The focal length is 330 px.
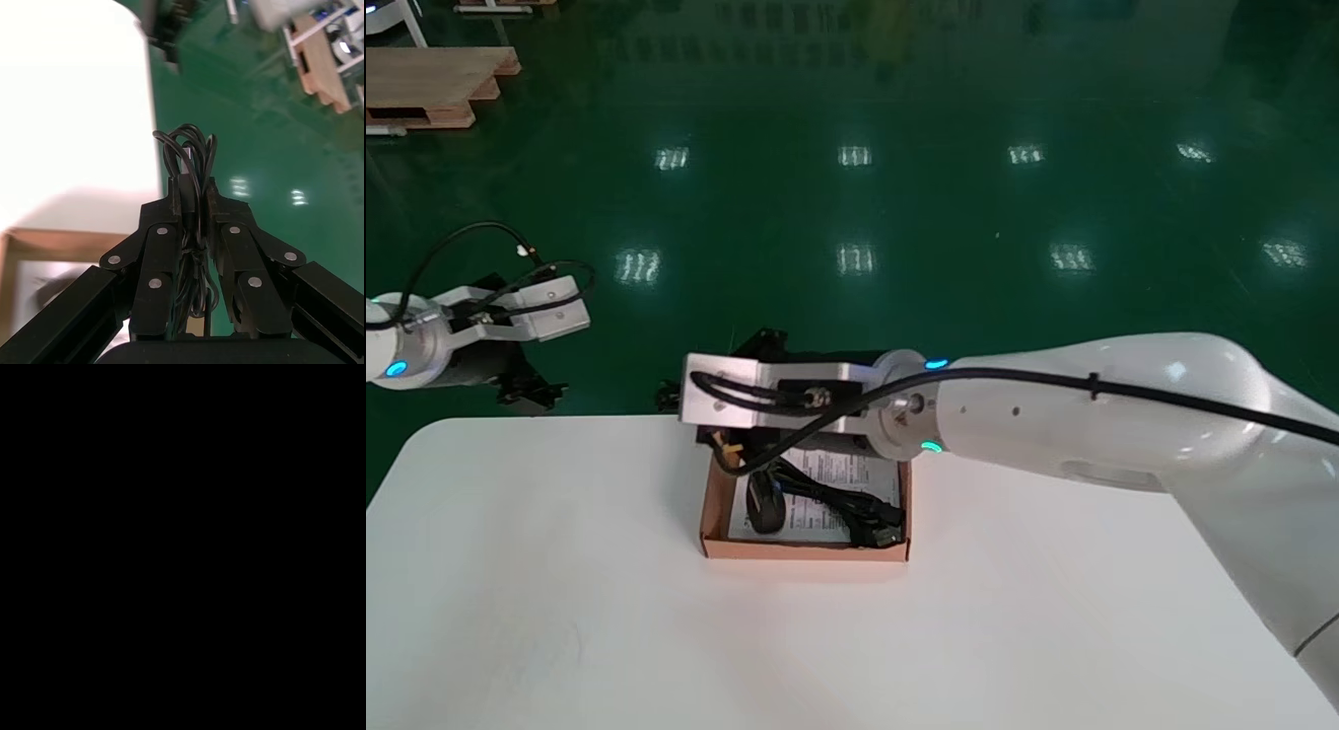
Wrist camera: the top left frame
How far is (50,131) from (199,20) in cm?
220.0

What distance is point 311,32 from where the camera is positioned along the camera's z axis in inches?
126.10

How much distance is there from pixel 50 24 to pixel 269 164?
1998 millimetres

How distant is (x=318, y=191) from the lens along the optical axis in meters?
2.652

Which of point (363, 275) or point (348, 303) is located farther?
point (363, 275)

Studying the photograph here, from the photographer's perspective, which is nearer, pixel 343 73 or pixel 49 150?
pixel 49 150

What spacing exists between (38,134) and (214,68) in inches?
79.05

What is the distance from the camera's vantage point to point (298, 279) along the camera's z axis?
0.094 meters

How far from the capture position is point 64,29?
0.471m

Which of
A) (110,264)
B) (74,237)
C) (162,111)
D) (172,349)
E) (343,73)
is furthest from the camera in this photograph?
(343,73)

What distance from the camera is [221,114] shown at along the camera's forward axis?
209.2cm

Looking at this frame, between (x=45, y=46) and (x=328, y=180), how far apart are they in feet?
9.234

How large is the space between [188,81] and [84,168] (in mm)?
1665

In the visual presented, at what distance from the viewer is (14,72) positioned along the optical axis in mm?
394

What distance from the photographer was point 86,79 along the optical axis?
0.468 m

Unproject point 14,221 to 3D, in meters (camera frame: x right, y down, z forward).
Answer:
(-0.176, 0.041, 0.339)

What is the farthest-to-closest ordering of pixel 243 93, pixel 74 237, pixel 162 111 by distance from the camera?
pixel 243 93 → pixel 162 111 → pixel 74 237

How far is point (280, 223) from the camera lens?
2097mm

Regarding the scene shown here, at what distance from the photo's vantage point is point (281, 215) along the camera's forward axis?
2157mm

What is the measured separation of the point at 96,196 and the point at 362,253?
2.907 meters

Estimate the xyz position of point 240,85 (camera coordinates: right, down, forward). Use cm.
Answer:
(41.9, -69.5, 239.8)

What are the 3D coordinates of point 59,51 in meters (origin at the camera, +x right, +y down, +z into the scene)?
(-0.170, -0.181, 0.451)

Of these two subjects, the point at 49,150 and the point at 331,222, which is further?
the point at 331,222
